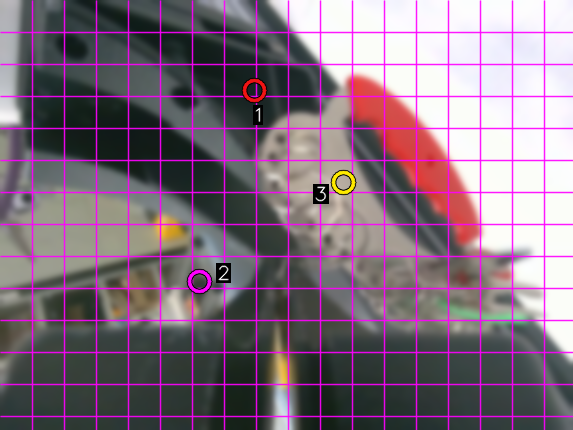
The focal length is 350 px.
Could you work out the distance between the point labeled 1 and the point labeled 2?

83.6 centimetres.

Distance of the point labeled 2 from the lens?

91.7 centimetres.

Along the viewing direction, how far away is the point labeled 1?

14.0 centimetres.

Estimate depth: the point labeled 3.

13.6 centimetres.

